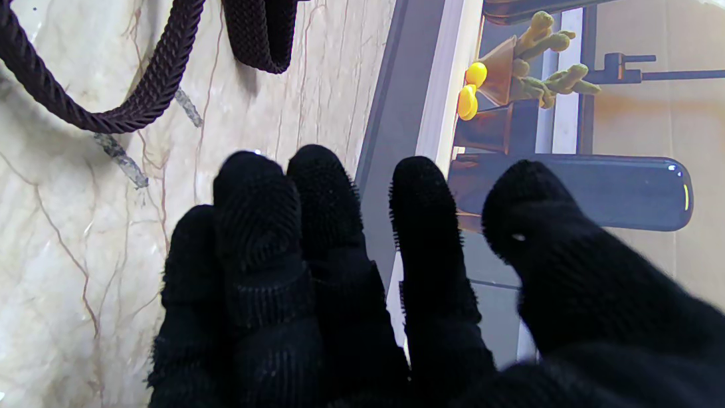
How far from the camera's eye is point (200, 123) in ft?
0.776

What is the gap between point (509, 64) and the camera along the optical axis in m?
0.510

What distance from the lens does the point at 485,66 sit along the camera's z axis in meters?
0.523

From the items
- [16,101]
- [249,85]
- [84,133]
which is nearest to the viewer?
[16,101]

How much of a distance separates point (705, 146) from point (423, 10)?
435 mm

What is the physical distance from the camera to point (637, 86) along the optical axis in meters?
0.437

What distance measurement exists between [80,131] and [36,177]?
28 mm

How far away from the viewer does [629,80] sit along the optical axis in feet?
1.453

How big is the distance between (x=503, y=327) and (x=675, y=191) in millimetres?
230

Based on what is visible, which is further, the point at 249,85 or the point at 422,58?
the point at 422,58

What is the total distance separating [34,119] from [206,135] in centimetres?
10.1

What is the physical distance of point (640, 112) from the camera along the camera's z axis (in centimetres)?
42.3

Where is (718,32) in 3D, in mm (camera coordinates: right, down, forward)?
(424, -205, 431)

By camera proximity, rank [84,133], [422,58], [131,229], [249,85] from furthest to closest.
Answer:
[422,58], [249,85], [131,229], [84,133]

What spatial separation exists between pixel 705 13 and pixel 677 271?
0.332 metres

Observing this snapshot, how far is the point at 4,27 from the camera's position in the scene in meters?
0.113

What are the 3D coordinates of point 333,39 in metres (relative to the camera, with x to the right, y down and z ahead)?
(-0.033, -0.189, 0.422)

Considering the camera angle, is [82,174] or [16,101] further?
[82,174]

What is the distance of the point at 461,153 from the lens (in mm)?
489

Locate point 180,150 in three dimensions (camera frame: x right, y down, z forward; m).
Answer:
(-0.112, -0.033, 0.223)

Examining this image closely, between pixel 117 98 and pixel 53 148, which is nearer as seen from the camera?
pixel 53 148

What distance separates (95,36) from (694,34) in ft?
1.987

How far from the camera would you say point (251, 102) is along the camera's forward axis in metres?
0.286
